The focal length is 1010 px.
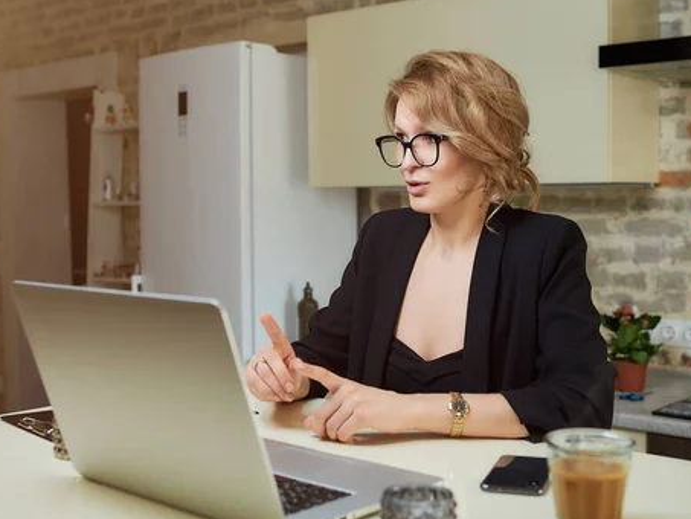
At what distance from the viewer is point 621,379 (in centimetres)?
294

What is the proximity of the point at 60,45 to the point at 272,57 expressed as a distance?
2185 millimetres

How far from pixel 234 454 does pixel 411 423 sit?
1.60 feet

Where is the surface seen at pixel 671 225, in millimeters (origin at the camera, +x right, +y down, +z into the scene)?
(1056, -111, 3253)

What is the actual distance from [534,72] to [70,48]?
129 inches

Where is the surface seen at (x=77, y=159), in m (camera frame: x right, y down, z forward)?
(-1.76, -0.65, 6.65)

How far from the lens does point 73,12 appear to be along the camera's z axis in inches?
218

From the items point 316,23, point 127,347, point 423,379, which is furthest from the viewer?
point 316,23

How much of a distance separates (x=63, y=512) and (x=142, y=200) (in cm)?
310

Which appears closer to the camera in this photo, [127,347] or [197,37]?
[127,347]

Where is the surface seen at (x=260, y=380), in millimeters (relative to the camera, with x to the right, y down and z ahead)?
(-154, 219, 1827)

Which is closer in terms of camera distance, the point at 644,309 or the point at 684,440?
the point at 684,440

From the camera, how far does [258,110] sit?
152 inches

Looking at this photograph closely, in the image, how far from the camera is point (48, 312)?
1.36 metres

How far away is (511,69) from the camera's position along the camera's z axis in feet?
10.4

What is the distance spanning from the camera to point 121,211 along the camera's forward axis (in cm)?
522

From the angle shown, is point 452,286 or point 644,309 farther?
point 644,309

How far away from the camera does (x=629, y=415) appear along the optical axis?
2699mm

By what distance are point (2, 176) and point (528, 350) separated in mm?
4916

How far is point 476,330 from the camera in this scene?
1.86 metres

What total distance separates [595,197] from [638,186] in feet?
0.56

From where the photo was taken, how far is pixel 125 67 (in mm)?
5180

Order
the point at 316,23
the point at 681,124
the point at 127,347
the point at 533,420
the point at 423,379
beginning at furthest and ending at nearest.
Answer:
the point at 316,23 → the point at 681,124 → the point at 423,379 → the point at 533,420 → the point at 127,347
